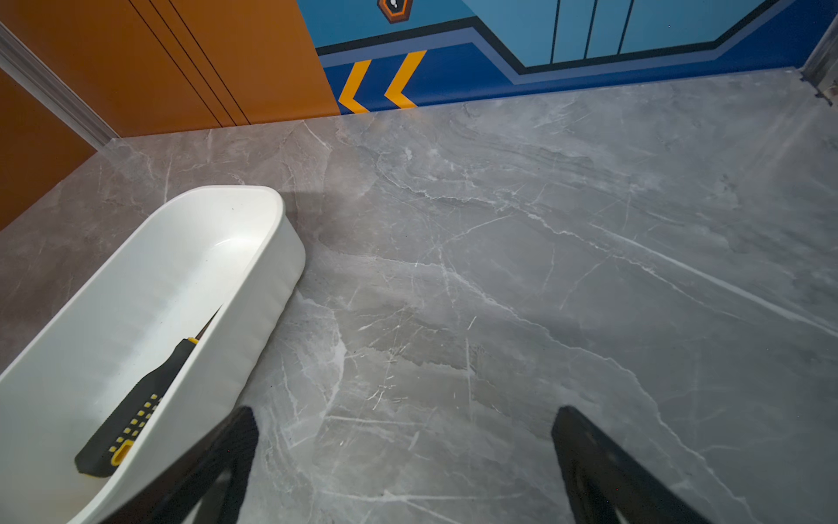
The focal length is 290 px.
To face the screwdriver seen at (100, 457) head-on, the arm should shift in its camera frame down.
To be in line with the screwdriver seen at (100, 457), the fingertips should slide 8.1 in left.
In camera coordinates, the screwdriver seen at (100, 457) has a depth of 7.7 in.
